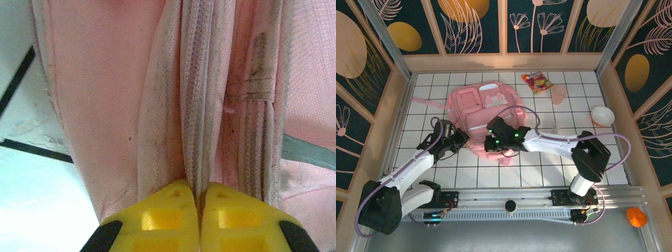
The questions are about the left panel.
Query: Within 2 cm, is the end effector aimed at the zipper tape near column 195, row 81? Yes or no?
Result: No
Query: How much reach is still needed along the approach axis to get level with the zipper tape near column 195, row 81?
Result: About 16 mm.
